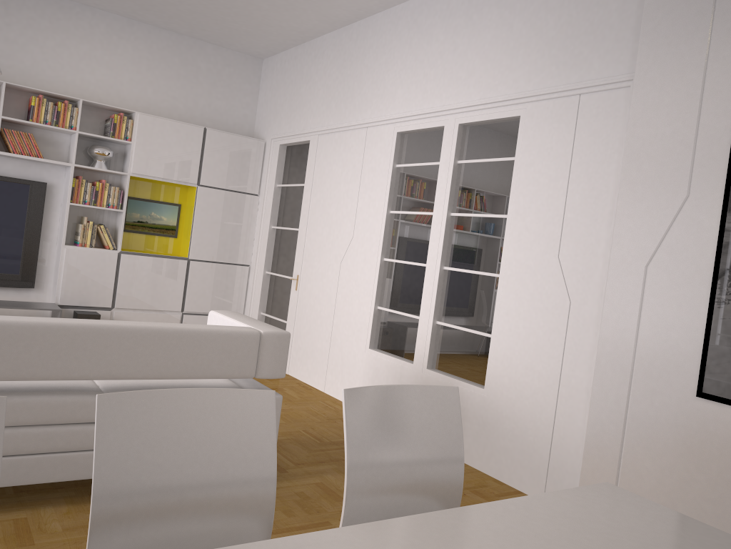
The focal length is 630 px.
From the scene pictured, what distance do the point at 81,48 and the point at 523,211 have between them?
16.6 feet

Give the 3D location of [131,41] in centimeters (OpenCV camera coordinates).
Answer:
(-253, -238, 685)

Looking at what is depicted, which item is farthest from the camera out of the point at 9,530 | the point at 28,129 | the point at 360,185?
the point at 28,129

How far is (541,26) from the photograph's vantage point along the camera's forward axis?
4.14m

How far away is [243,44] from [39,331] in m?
5.24

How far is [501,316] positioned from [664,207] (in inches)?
52.8

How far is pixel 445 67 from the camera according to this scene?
490 cm

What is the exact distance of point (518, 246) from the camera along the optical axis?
4.11 m

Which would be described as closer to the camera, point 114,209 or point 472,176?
point 472,176

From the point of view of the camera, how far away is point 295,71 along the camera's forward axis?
6975 mm

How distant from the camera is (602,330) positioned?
3.37 m

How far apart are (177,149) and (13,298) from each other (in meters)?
2.24

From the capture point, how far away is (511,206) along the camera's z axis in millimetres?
4202

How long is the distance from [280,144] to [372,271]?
2.43 m

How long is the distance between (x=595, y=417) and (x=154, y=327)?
2.32m

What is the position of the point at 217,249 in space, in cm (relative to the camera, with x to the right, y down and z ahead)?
(-168, -14, 720)

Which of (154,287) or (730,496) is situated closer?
(730,496)

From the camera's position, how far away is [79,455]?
2924 mm

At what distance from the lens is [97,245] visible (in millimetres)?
6753

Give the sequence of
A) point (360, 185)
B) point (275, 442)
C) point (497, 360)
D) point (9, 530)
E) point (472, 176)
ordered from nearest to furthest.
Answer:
point (275, 442) < point (9, 530) < point (497, 360) < point (472, 176) < point (360, 185)

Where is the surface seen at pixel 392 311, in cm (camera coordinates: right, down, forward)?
(22, 41, 521)

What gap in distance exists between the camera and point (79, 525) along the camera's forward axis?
2760mm

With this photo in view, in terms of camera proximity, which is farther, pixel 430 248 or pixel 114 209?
pixel 114 209
